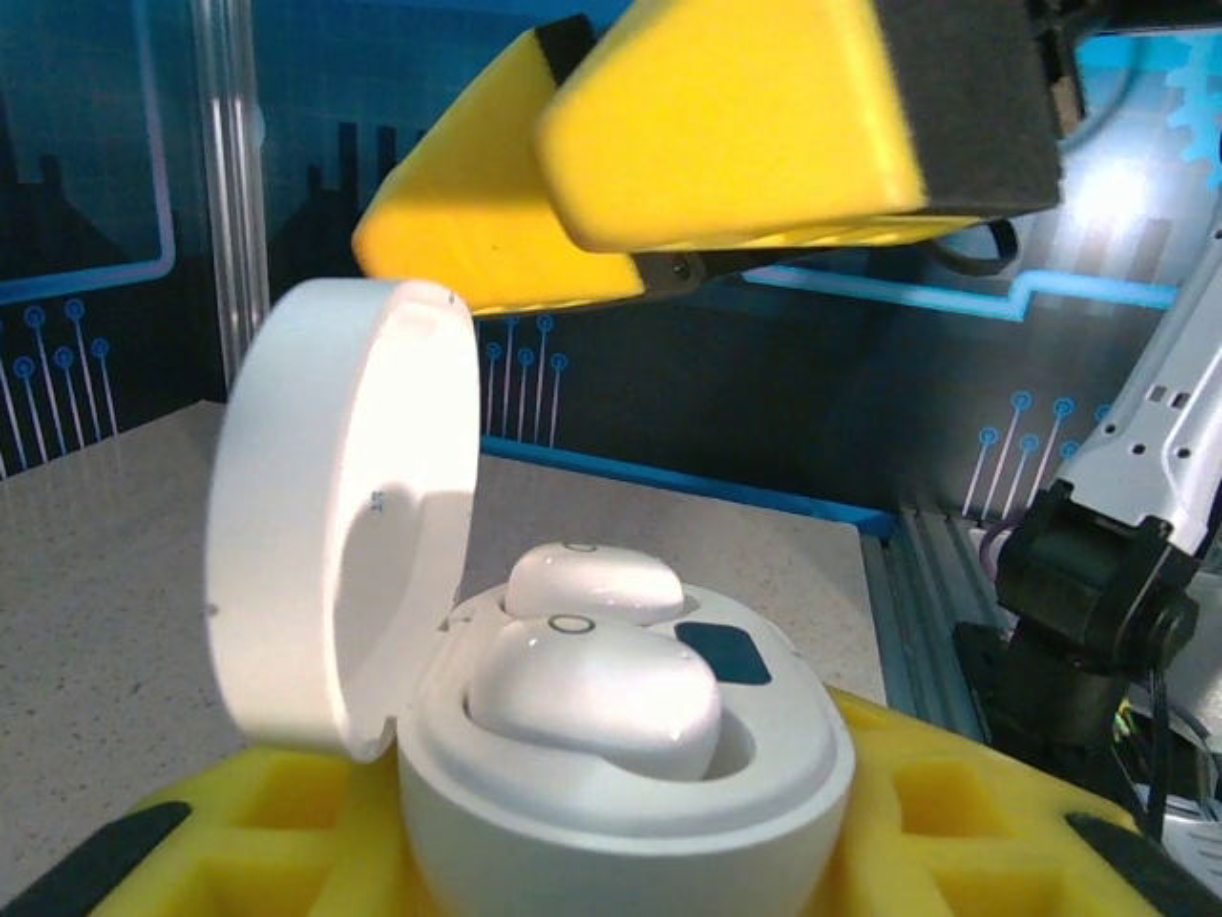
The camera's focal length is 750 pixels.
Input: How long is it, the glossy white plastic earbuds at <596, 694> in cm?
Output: about 2.0 cm
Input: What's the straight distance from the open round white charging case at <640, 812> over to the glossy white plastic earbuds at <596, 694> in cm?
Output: about 1.0 cm
